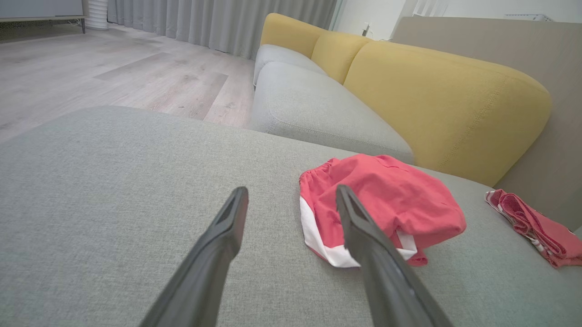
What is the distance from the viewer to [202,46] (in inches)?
126.60

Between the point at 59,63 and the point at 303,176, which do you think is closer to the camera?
the point at 303,176

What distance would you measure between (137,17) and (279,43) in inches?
81.43

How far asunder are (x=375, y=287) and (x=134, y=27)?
13.746 ft

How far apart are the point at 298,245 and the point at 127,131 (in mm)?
305

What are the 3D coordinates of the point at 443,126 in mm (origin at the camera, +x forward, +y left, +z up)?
(749, -522, 160)

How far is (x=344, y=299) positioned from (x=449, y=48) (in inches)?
57.39

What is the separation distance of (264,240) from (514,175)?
0.998 m

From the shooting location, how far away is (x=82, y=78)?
4.161 feet

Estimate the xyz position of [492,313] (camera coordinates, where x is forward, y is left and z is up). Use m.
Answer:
(0.233, -0.223, -0.156)

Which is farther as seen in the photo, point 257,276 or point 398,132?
point 398,132

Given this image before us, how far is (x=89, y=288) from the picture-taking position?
15.6 centimetres

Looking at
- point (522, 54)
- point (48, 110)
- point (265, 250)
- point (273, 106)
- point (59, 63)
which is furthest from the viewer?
point (59, 63)

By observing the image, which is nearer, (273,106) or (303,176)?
(303,176)

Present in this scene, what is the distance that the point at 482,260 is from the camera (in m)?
0.294

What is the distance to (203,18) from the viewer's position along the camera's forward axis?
303.7cm

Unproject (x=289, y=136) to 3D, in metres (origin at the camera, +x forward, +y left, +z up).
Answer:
(0.661, 0.004, 0.112)

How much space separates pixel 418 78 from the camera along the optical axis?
35.75 inches

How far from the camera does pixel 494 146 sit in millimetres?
703

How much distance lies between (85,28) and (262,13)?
6.960 ft

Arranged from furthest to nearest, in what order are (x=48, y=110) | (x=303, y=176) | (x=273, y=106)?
(x=48, y=110), (x=273, y=106), (x=303, y=176)

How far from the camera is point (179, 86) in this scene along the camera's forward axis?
1.581 m

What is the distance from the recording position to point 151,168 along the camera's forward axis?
270 mm
